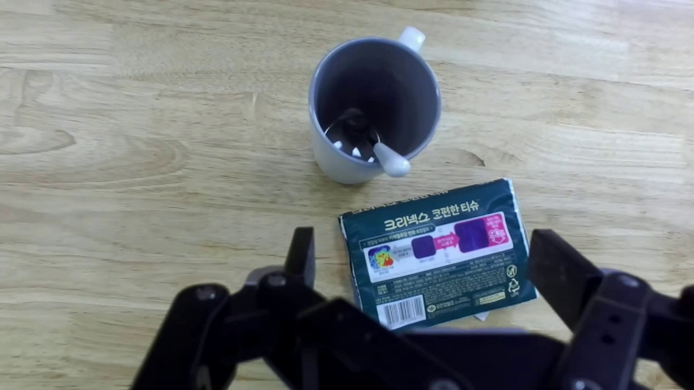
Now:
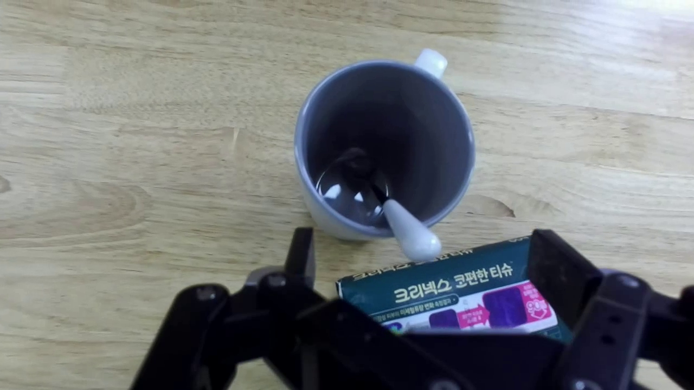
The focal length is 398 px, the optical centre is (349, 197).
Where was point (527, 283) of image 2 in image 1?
[490, 216]
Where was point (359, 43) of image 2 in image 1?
[356, 19]
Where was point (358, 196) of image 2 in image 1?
[355, 150]
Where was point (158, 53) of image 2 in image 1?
[188, 29]
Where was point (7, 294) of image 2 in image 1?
[80, 226]
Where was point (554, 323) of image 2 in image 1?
[510, 247]
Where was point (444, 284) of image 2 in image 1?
[424, 216]
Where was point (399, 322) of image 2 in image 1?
[388, 245]
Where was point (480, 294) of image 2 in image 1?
[452, 224]
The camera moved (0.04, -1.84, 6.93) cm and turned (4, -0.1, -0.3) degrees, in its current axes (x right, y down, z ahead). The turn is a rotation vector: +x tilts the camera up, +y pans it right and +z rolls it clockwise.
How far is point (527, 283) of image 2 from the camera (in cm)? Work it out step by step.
In image 1: (490, 216)
Lens distortion: small
Corrected for the turn = (490, 216) rotated by (-4, 0.1, 0.3) degrees = (491, 245)
Parallax in y = 245 - 283 = -38 px
Pixels from centre = 245 - 197 = 48 px
Depth = (focal length · move down - pixels from centre · move ahead) / parallax = (398 · (-1.84) - 48 · 6.93) / (-38) = (-732.32 - 332.64) / (-38) = -1064.96 / (-38) = 28.0 cm
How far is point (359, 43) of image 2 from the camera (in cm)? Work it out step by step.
In image 1: (356, 19)
Lens distortion: small
Corrected for the turn = (356, 19) rotated by (-4, 0.1, 0.3) degrees = (357, 51)
Parallax in y = 51 - 43 = 8 px, too small to triangulate
Estimated depth ≈ 32.9 cm
